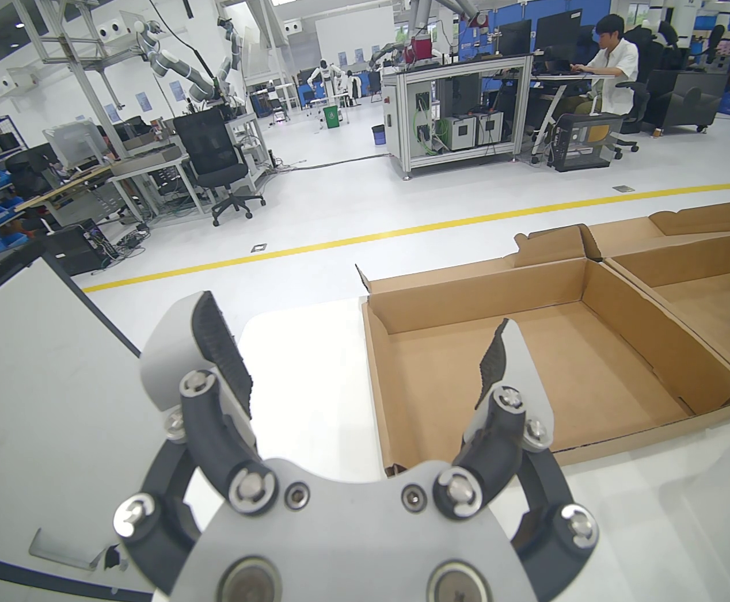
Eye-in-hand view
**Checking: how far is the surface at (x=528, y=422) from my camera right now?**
roughly 8.2 centimeters

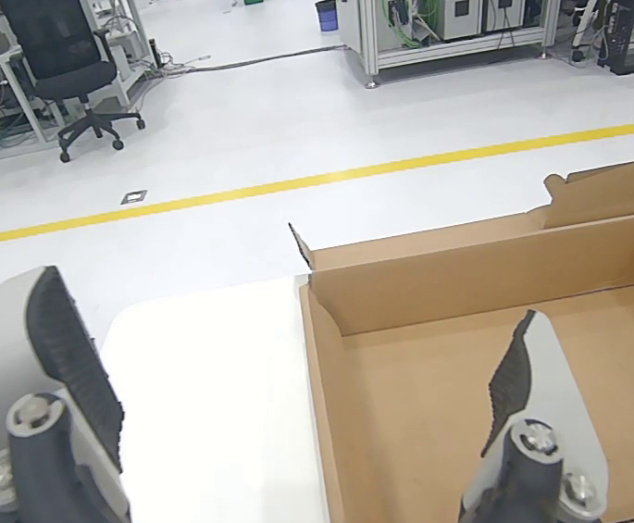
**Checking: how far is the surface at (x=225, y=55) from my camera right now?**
roughly 419.2 centimeters

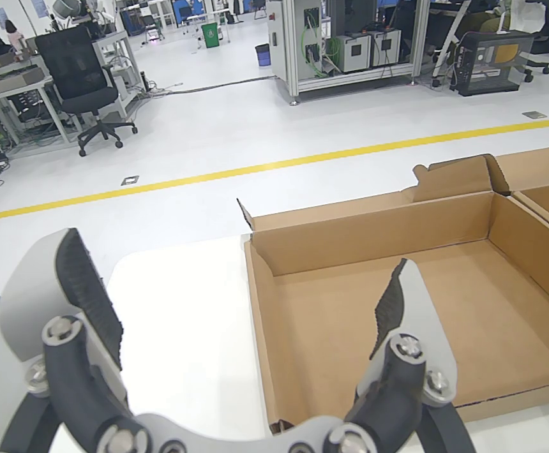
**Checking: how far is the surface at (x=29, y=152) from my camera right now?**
roughly 298.8 centimeters

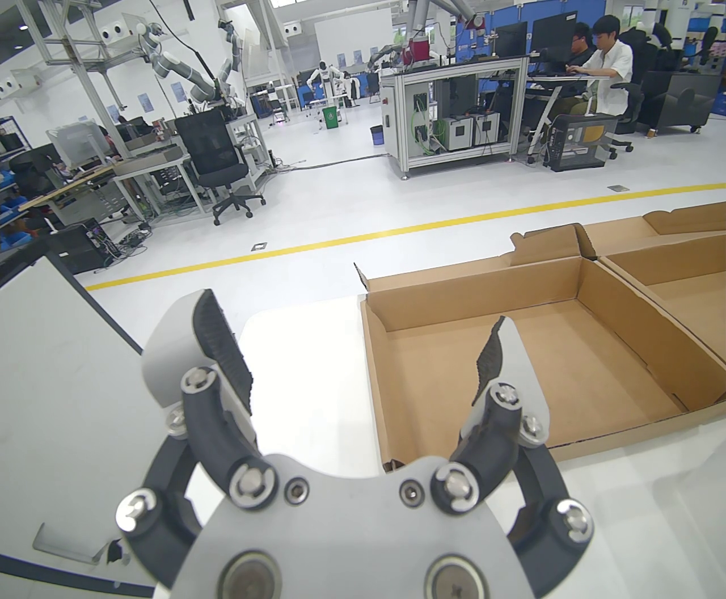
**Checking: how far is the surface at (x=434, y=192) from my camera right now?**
roughly 252.5 centimeters

